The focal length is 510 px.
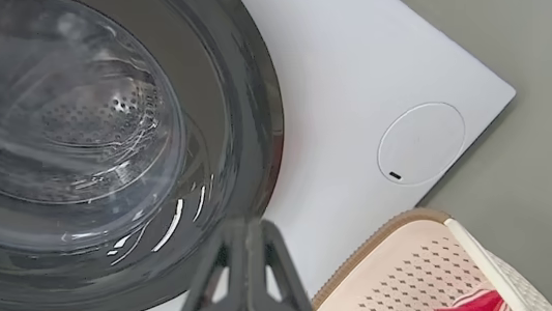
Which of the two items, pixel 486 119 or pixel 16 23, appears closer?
pixel 16 23

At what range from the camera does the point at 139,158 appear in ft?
1.969

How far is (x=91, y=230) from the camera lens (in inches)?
24.67

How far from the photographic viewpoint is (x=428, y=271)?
55.9 cm

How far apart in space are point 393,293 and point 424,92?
253 mm

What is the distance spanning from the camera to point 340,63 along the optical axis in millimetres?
606

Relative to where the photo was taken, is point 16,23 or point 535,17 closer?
point 16,23

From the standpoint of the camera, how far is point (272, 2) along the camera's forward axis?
1.800 feet

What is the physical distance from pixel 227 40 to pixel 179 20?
0.168ft

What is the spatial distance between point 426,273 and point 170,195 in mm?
304

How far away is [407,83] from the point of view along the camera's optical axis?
646mm

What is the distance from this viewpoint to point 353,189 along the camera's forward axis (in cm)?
69.7

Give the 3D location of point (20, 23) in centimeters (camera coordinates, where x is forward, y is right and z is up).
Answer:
(49.7, -25.3, 13.1)

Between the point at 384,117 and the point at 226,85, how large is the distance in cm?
22.3

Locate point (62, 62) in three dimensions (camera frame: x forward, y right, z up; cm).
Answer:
(53.7, -22.8, 9.9)

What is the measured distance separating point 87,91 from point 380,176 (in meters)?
0.390

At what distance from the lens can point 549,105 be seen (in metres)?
0.671

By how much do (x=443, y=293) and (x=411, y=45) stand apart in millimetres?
289

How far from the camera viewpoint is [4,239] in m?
0.612

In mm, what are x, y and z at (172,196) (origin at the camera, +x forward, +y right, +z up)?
(603, -125, -49)
